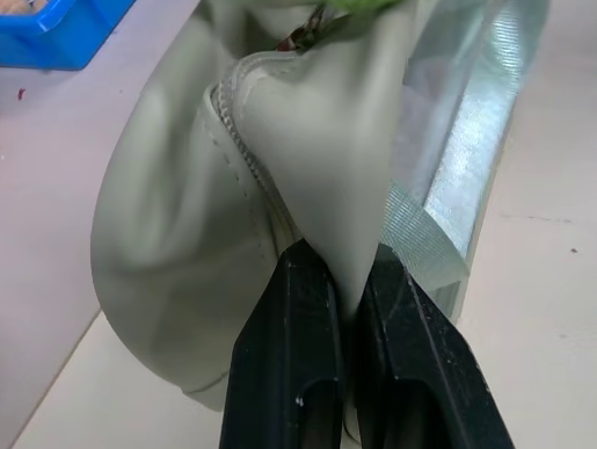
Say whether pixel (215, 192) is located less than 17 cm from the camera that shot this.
Yep.
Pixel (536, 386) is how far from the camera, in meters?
0.193 m.
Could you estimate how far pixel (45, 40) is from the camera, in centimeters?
37.4 cm.
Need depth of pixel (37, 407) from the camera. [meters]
0.244 m.
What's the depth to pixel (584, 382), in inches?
7.4 in.
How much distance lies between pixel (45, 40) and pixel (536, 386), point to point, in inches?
16.6 in.
